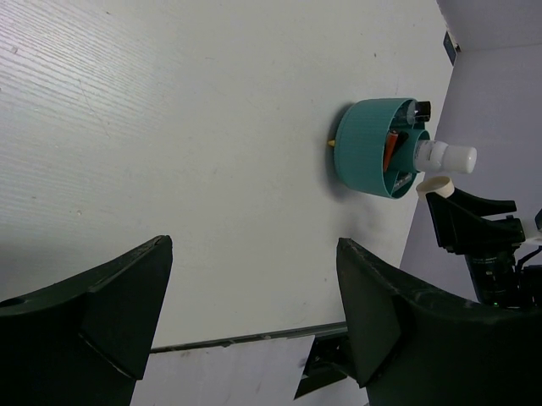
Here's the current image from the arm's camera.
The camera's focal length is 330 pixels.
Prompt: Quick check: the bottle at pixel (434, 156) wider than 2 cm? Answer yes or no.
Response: Yes

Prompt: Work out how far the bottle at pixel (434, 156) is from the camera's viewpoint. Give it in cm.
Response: 44.2 cm

